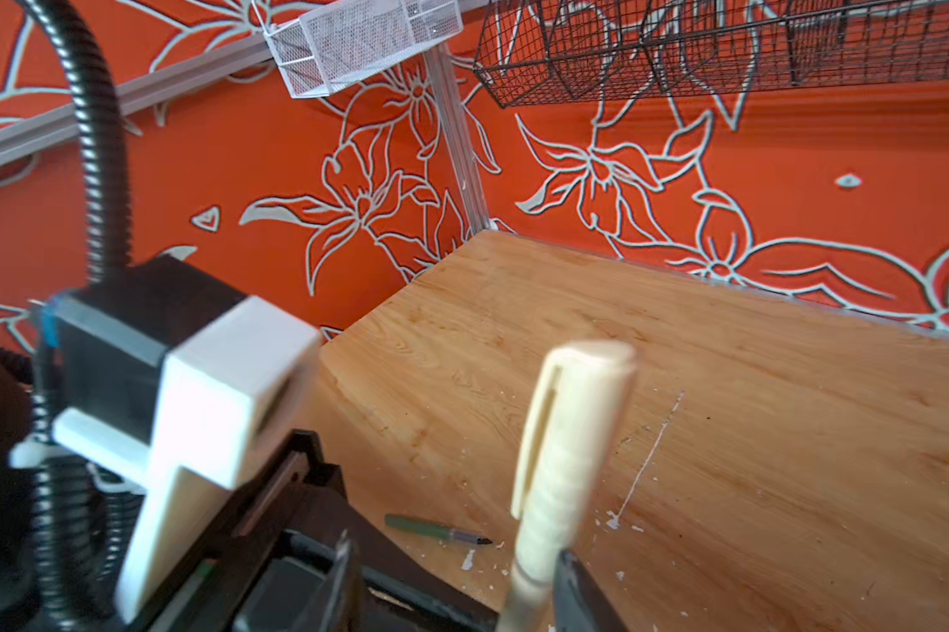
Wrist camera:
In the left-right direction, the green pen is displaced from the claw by 1.8 centimeters to the left.
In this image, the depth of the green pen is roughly 43.9 centimeters.
